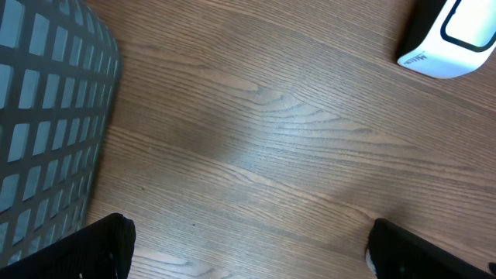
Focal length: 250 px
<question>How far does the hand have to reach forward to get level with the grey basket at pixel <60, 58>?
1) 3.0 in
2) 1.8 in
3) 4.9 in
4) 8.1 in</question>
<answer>3</answer>
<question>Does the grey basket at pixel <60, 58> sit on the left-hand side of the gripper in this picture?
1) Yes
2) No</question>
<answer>1</answer>
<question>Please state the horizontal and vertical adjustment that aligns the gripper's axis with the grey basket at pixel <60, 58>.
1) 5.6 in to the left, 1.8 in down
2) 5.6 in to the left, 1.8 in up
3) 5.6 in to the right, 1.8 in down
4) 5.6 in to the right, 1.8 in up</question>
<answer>2</answer>
